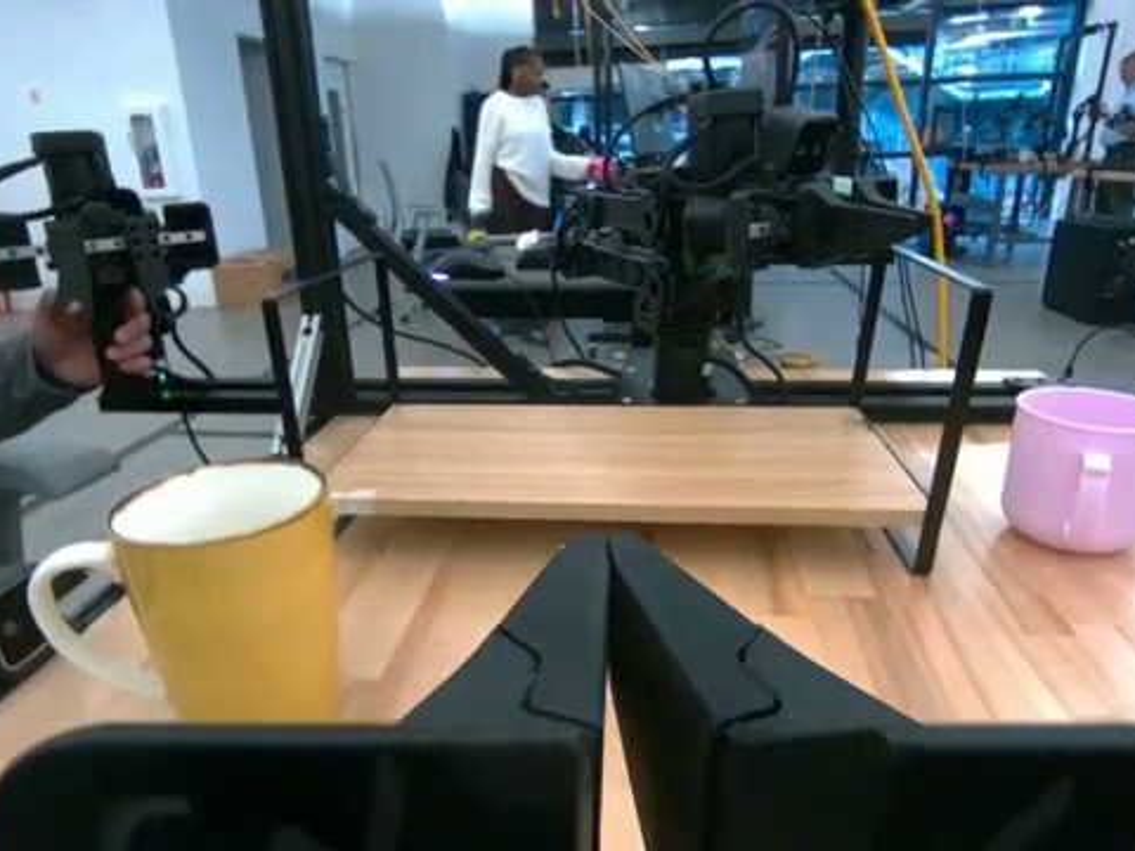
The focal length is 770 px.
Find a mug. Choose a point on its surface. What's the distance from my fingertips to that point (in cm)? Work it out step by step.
Where the fingertips would meet: pixel (613, 564), depth ≈ 10.9 cm
Mug: pixel (218, 554), depth ≈ 30.8 cm
Ahead = object depth − fingertip depth = 30.8 − 10.9 = 19.9 cm
Right of the fingertips ≈ -13.9 cm
Down from the fingertips ≈ 3.0 cm
Total distance = √(ahead² + right² + down²) = √(19.9² + (-13.9)² + 3.0²) = 24.5 cm
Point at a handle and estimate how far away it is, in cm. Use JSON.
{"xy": [1091, 507], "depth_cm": 47.1}
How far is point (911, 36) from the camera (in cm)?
470.2
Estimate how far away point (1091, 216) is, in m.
4.15
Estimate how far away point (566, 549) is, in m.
0.10
